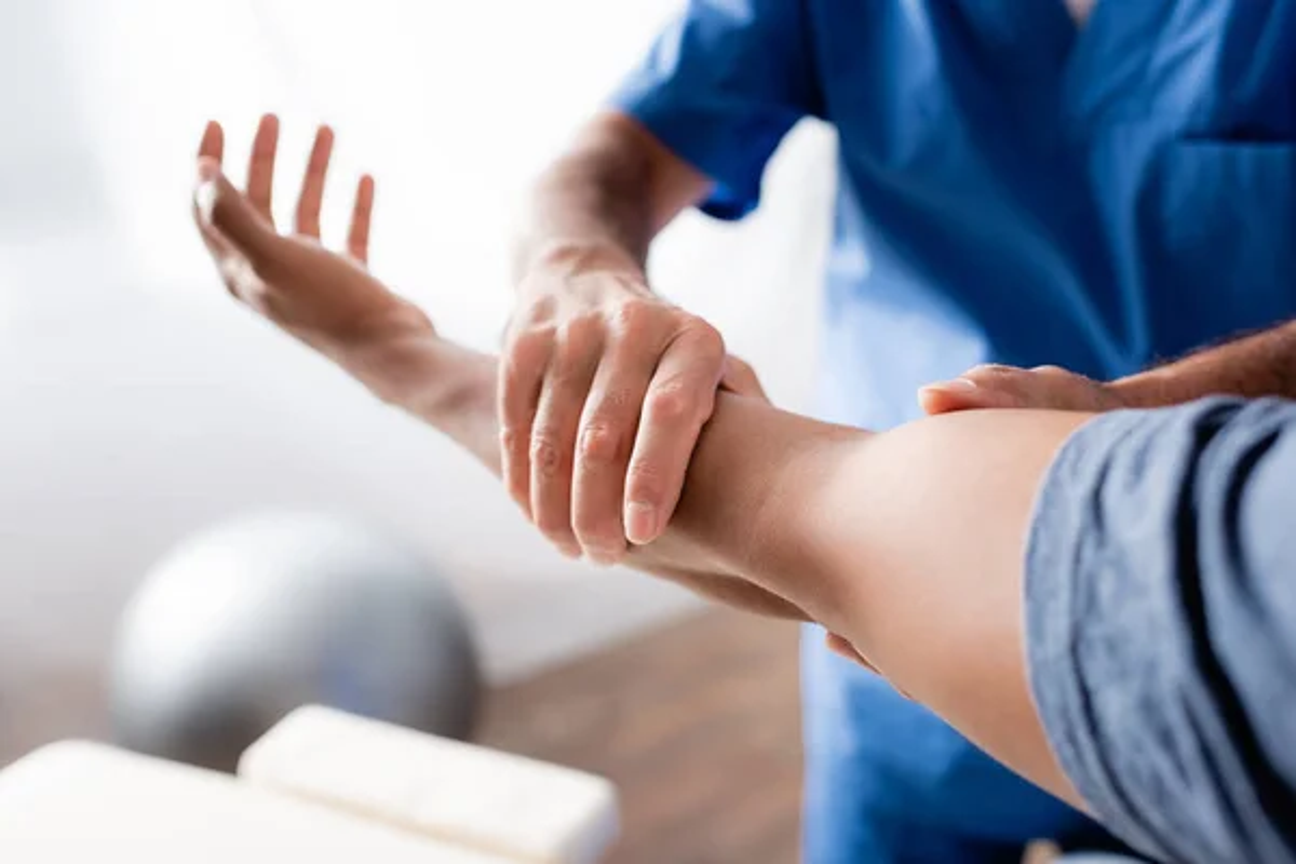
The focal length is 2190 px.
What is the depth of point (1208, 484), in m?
1.53
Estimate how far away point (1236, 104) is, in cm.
256.1
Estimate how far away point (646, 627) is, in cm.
531.9
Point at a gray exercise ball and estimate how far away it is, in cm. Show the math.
Location: (288, 638)
Opposite edges: (115, 655), (465, 621)
Span in pixels = √((465 - 115)² + (655 - 621)²) = 352 px
Physical span ≈ 62.0 cm
Distance from the camera = focal length × physical span / span in pixels = 2190 × 62.0 / 352 = 385.7 cm
